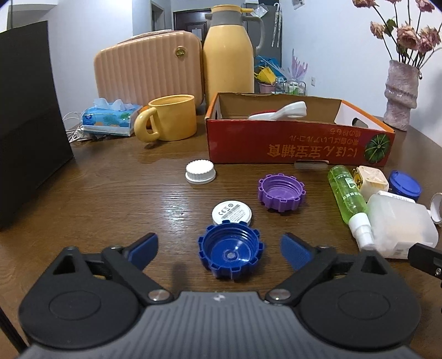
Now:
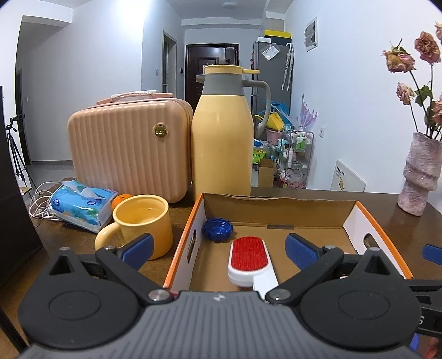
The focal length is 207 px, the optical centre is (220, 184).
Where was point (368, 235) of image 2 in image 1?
[355, 119]
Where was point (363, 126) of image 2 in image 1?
[350, 71]
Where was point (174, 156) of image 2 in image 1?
[192, 71]
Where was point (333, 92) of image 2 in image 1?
[321, 44]
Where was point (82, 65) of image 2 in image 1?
[73, 42]
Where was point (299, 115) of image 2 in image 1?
[290, 68]
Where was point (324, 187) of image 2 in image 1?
hidden
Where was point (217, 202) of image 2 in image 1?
[229, 99]
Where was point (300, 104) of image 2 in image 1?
[291, 58]
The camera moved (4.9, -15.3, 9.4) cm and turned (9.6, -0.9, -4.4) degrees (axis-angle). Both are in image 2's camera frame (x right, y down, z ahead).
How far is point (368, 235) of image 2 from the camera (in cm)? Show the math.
Match in image 1: (355, 119)
Lens distortion: too large to triangulate
Estimated depth ≈ 30.2 cm
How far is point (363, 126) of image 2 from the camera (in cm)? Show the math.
Match in image 1: (350, 71)
Lens distortion: too large to triangulate
Estimated depth ≈ 103.0 cm
